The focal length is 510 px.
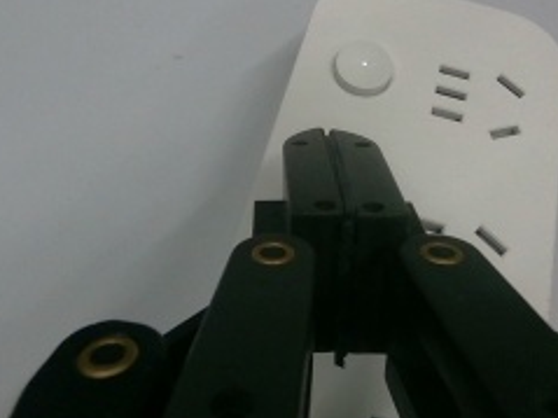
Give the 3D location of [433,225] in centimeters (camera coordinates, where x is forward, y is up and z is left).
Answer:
(11.4, -0.4, -3.5)

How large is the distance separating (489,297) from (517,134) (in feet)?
0.23

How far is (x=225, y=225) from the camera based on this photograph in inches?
5.58

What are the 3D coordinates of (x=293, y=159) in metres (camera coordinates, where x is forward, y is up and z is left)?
(0.097, 0.009, -0.003)

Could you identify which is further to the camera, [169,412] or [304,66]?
[304,66]

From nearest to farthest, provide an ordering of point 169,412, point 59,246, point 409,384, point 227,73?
1. point 169,412
2. point 409,384
3. point 59,246
4. point 227,73

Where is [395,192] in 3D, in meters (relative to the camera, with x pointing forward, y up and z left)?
(0.086, 0.003, -0.020)

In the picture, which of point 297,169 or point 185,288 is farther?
point 185,288

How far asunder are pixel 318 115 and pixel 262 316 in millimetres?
69

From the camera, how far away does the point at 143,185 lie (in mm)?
146

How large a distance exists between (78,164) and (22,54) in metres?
0.04

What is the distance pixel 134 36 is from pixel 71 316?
0.298 feet

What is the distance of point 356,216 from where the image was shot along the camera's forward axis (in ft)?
0.27

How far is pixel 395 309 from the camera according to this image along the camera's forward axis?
0.08 metres

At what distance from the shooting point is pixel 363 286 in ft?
0.27

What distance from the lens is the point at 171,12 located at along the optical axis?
16.9 cm

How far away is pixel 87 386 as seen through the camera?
59 mm

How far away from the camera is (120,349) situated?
0.07m

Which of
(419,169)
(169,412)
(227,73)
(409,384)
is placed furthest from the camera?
(227,73)

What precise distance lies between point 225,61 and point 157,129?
0.03m

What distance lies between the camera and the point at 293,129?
11.9cm

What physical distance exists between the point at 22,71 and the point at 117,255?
7.0 centimetres
